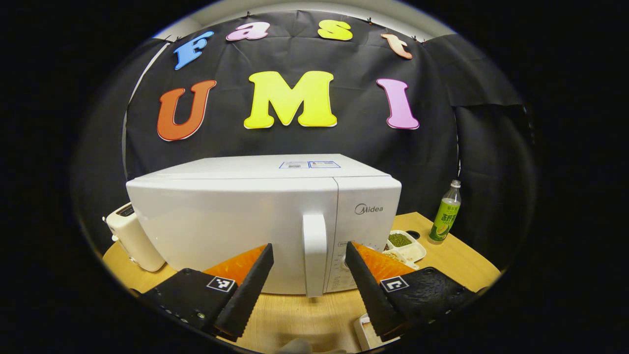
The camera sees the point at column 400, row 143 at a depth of 59.3 centimetres.
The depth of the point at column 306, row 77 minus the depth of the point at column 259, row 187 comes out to 39.8 centimetres.
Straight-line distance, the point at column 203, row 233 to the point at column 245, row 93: 60.9 centimetres.
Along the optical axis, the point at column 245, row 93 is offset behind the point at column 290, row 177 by 35.6 centimetres.
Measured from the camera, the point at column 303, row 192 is 13.5 centimetres away.
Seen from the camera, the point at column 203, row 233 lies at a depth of 14.2 centimetres.
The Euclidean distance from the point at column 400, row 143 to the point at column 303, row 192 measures 62.7 centimetres.
